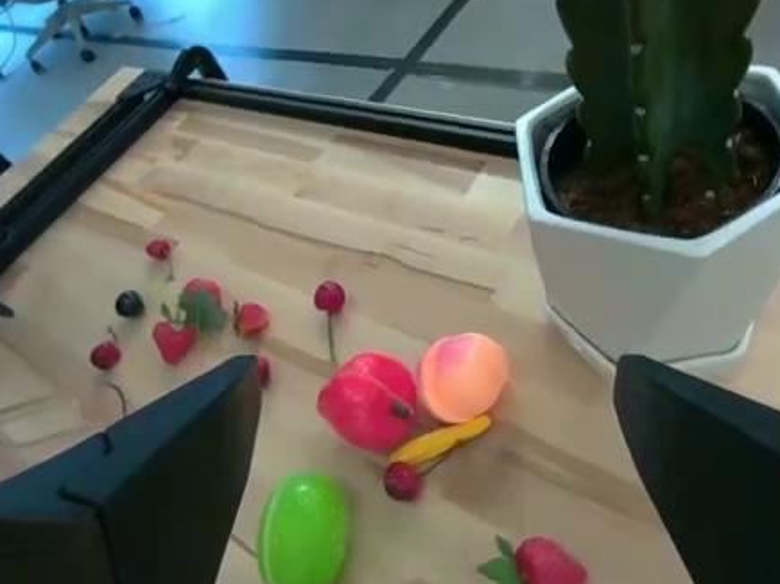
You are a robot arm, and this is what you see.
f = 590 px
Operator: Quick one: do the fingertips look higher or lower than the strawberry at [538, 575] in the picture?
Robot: The fingertips are higher in the picture.
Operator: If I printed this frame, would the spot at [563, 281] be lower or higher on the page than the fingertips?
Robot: In the frame, the spot at [563, 281] appears higher than the fingertips.
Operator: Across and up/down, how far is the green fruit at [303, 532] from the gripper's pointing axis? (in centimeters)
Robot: It's 6 centimeters left and 19 centimeters down in the gripper's frame.
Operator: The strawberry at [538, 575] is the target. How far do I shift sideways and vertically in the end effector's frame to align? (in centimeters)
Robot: In the tool frame, pointing the fingers straight at the strawberry at [538, 575] calls for a shift of 6 centimeters right and 18 centimeters down.
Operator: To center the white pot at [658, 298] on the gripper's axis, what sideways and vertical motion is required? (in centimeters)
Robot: In the gripper frame, pointing the fingers straight at the white pot at [658, 298] calls for a shift of 11 centimeters right and 5 centimeters down.
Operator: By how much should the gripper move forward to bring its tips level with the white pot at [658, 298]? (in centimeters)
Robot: Looks like 15 centimeters.
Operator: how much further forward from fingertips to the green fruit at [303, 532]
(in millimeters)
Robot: Approximately 153 millimeters.
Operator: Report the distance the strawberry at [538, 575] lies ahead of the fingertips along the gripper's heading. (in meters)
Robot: Roughly 0.12 meters ahead of the tips.
